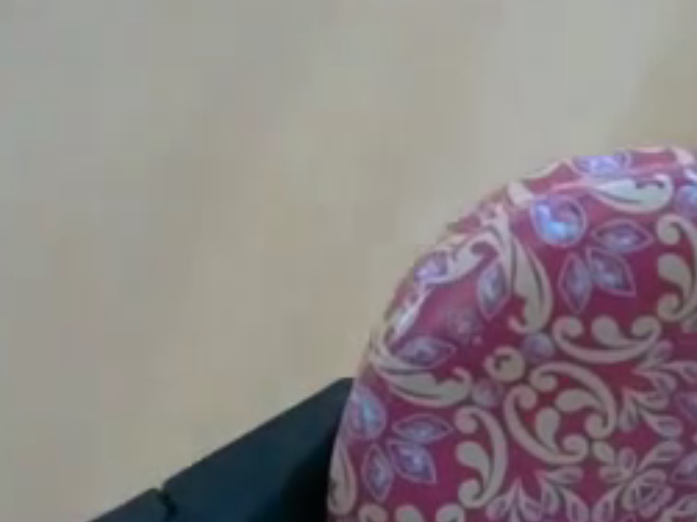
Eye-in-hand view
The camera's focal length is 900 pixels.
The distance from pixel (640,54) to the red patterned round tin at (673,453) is 191 millimeters.
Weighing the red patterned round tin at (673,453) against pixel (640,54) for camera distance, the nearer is the red patterned round tin at (673,453).
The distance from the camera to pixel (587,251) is 73 millimeters.
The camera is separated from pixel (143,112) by 286 millimeters.
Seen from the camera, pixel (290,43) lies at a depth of 275 millimeters.
